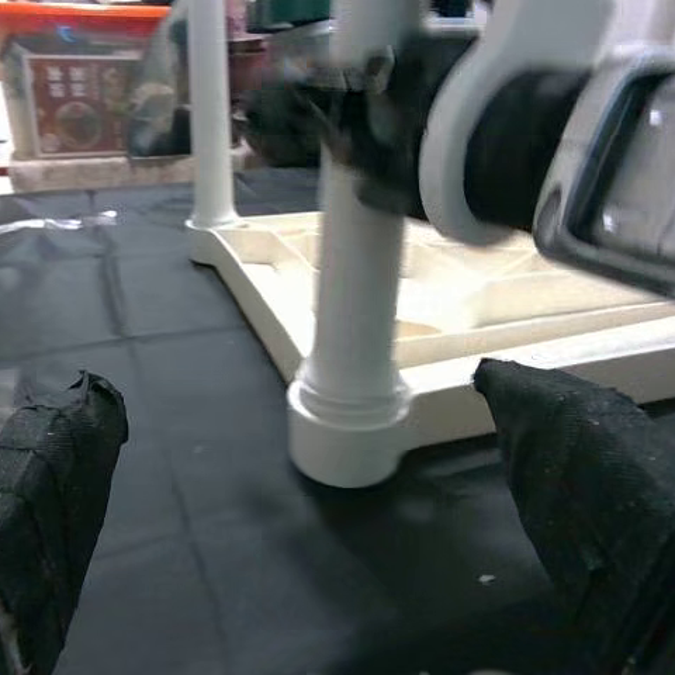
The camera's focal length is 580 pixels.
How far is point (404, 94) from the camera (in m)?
0.156
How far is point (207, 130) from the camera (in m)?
0.495
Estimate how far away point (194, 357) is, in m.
0.372
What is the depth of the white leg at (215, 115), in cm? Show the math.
Actual span ≈ 3.2 cm
Opposite edges: (191, 115), (229, 115)
Apparent span = 229 - 191 = 38 px
Distance = focal length · actual span / apparent span = 580 · 3.2 / 38 = 48.8 cm
